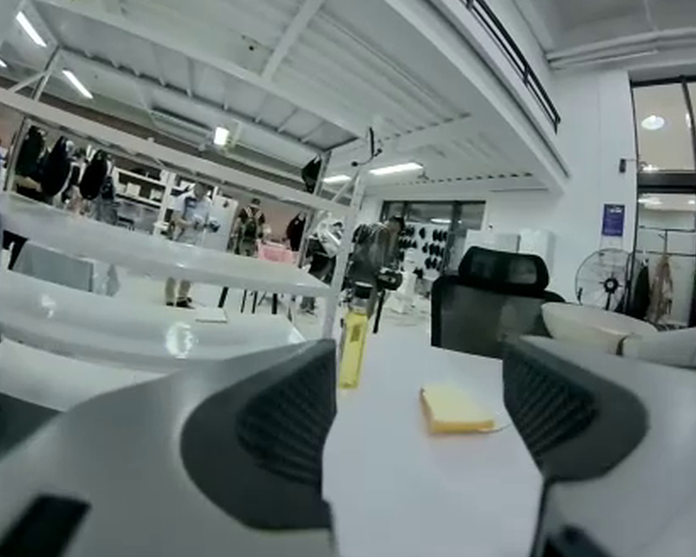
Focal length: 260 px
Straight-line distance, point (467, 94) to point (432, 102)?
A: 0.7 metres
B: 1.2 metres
A
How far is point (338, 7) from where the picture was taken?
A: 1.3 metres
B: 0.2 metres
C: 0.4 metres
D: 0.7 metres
A
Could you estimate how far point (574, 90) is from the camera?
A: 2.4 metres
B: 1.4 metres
A
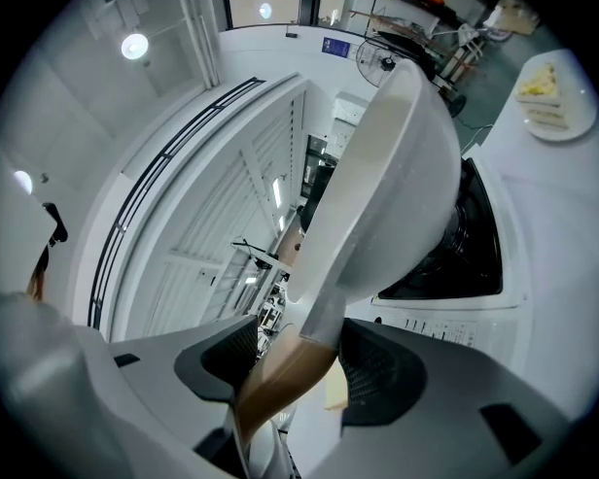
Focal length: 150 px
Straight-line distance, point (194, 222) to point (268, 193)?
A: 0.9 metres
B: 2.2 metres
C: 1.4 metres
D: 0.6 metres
B
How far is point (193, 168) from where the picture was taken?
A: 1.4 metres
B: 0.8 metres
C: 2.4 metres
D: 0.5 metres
A
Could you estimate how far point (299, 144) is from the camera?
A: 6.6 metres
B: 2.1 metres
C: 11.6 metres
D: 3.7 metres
D
